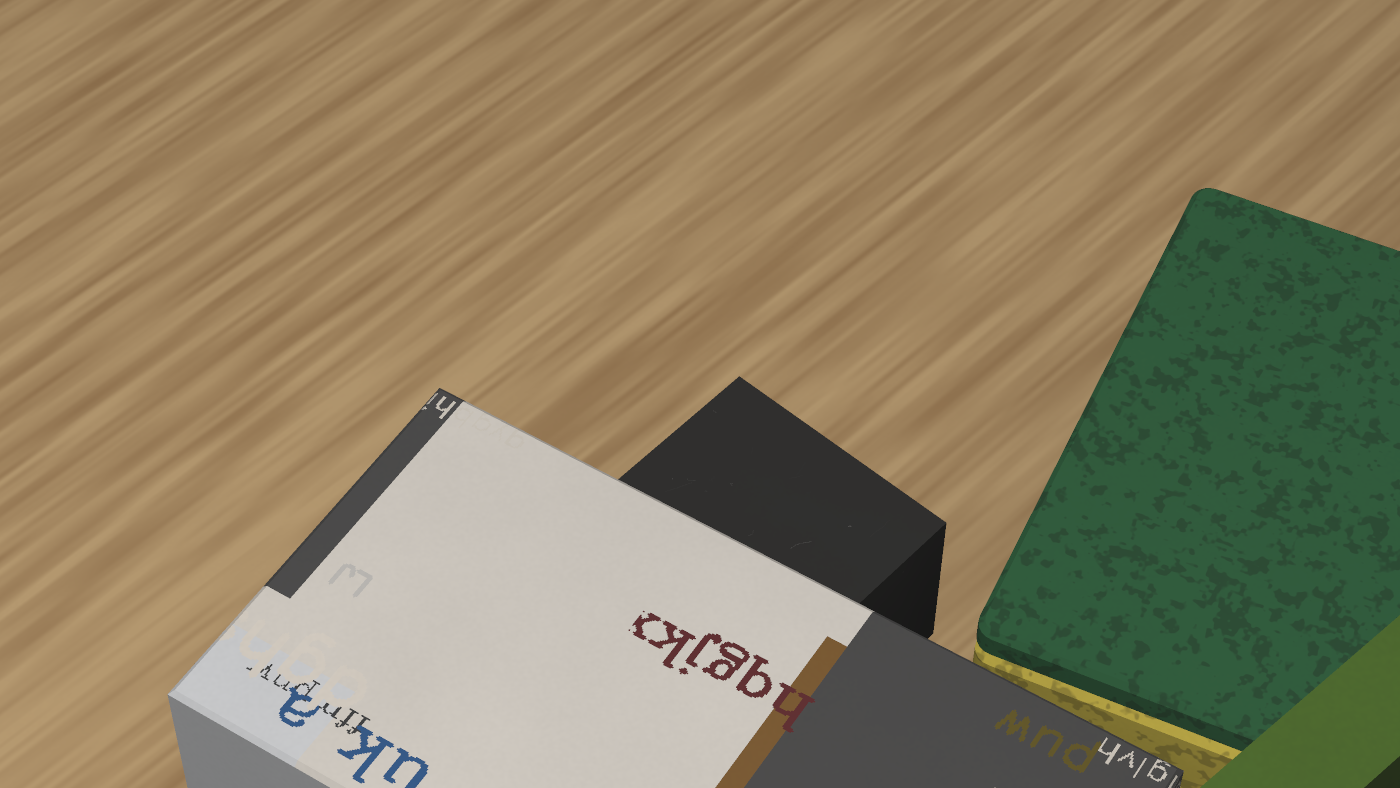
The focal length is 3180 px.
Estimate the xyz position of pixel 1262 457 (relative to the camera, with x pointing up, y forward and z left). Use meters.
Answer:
(-0.010, 0.521, -0.092)

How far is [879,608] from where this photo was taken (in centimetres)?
51.7

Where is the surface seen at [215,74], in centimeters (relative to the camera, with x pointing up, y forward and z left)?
(6.3, 62.5, 9.5)

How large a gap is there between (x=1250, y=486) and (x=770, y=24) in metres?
0.166

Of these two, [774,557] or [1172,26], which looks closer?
[774,557]

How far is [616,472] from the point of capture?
564 mm

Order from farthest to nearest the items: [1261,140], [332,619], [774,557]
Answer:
[1261,140], [774,557], [332,619]

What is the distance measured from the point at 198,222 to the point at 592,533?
6.54 inches

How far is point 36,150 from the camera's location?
24.09 inches

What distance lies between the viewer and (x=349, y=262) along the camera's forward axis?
0.595 metres

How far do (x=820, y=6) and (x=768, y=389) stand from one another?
0.328 feet

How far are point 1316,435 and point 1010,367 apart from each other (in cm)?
7.3

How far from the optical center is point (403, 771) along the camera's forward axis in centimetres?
43.8

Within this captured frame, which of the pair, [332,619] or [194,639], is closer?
[332,619]

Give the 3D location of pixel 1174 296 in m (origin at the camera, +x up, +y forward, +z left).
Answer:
(0.017, 0.543, -0.081)

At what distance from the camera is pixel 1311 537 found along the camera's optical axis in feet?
1.677

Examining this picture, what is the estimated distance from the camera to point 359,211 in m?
0.603

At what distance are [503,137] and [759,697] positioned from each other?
19.8cm

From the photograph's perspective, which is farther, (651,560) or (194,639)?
(194,639)

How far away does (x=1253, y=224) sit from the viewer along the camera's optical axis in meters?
0.554

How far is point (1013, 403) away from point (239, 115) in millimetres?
162

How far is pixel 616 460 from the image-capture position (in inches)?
22.28

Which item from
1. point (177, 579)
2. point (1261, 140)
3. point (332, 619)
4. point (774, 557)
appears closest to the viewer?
point (332, 619)
